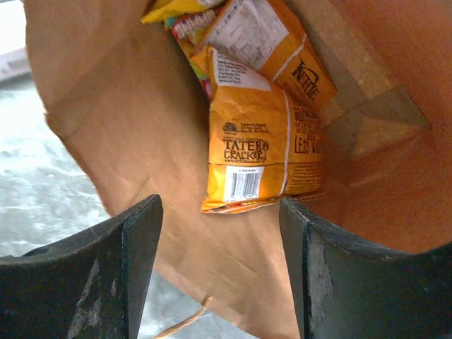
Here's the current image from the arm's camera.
Operator: After applying np.flipud to the image, which would appear higher, the yellow snack packet at (265,157) or the twisted tan paper handle at (176,328)?
Robot: The twisted tan paper handle
Operator: If the gripper pushed the twisted tan paper handle at (176,328) sideways away from itself, which way would the twisted tan paper handle at (176,328) slide, left or right, from the camera's view?
Robot: Left
Operator: After applying np.flipud to the image, which would appear lower, the twisted tan paper handle at (176,328) or the yellow snack packet at (265,157)?
Robot: The yellow snack packet
Operator: Along the camera's left-right direction, which way would the yellow snack packet at (265,157) have to move to get farther from the twisted tan paper handle at (176,328): left or right?
Robot: Right
